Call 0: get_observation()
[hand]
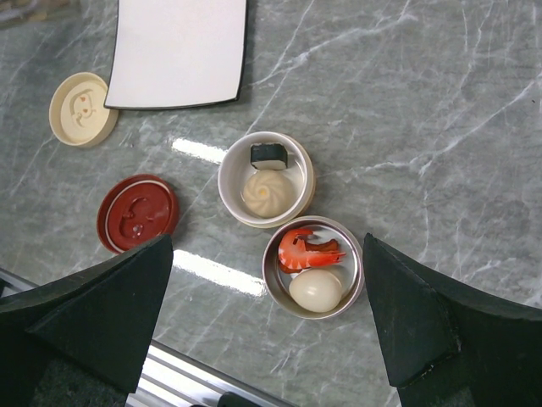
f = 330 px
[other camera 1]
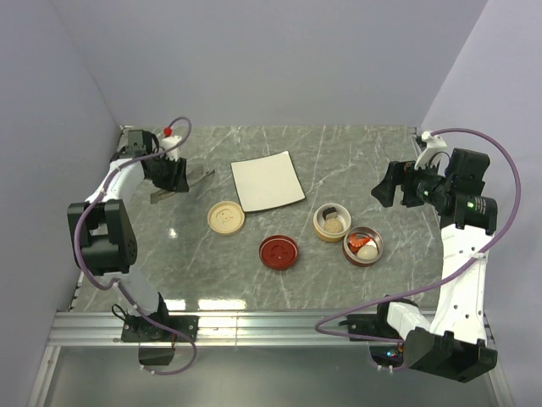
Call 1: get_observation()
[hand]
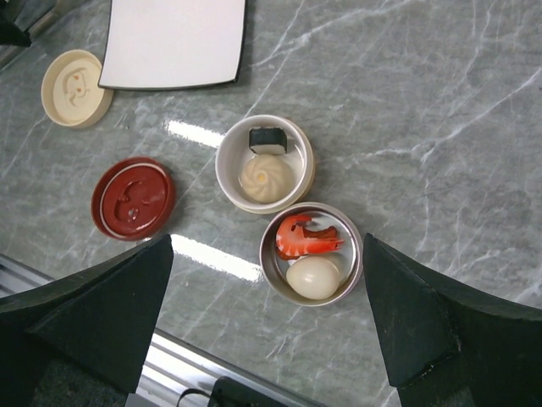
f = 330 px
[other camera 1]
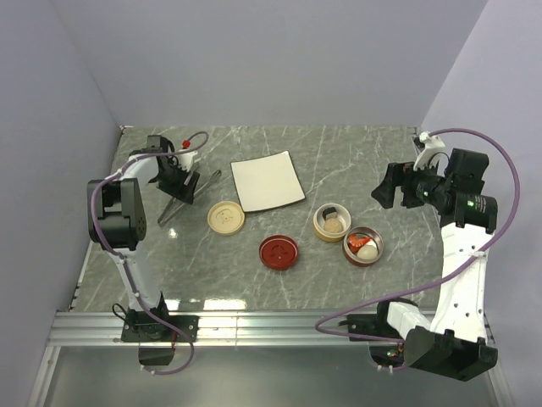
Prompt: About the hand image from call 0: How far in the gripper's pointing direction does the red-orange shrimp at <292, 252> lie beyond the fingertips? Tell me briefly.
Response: 0.118 m or so.

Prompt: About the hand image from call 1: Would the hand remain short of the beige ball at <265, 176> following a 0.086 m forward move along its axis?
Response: Yes.

